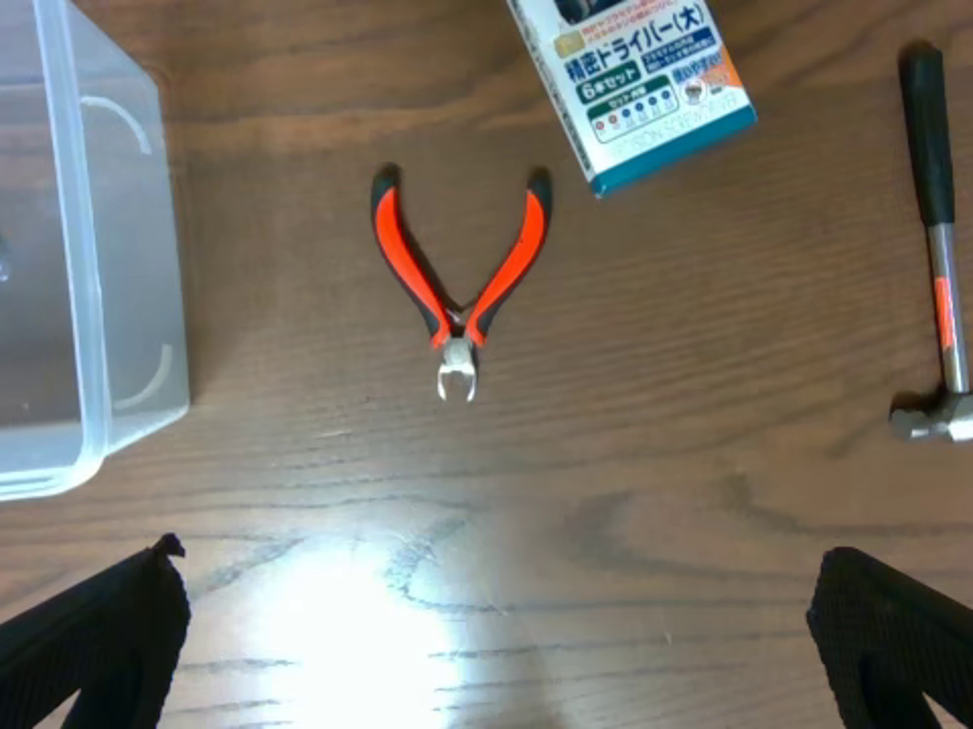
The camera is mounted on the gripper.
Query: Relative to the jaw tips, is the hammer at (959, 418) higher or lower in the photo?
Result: Higher.
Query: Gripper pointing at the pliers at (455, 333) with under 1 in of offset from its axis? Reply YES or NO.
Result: NO.
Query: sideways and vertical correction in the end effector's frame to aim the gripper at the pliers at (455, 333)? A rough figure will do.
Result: Left by 1 in and down by 2 in.
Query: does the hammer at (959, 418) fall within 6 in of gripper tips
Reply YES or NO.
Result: NO.
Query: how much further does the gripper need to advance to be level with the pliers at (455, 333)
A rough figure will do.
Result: About 9 in.
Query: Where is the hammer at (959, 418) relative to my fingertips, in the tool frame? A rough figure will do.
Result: Right by 8 in, down by 3 in and forward by 8 in.
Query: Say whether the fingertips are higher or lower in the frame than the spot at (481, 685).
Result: Higher.
